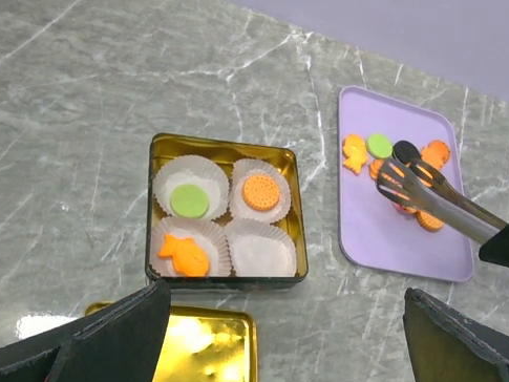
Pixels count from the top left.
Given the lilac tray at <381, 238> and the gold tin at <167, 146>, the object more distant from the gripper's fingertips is the lilac tray.
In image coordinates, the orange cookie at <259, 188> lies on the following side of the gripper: left.
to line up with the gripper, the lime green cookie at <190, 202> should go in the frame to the right.
